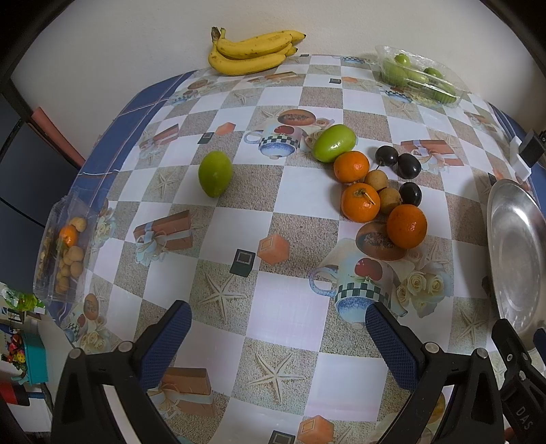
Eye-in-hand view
### Which is the more distant of the spot at 187,289 and the spot at 98,241?
Options: the spot at 98,241 | the spot at 187,289
the spot at 98,241

### What's the distance to the spot at 212,163 from the camera position?
Options: 104 mm | 26 mm | 52 mm | 207 mm
207 mm

### the spot at 291,337 further from lens than the spot at 126,248
Options: No | Yes
No

### The spot at 338,160 and the spot at 291,337: distance?
Options: 171 mm | 107 mm | 67 mm | 41 mm
171 mm

### From this vantage point, how far off is the spot at 338,160?
Options: 359 mm | 191 mm | 673 mm
191 mm

### Please tell me the depth of the spot at 145,319 as seen from the camera.
Options: 90 mm | 192 mm
192 mm

### Between the spot at 187,289 and the spot at 212,163, how far is it?
Options: 280 mm | 134 mm | 64 mm
134 mm

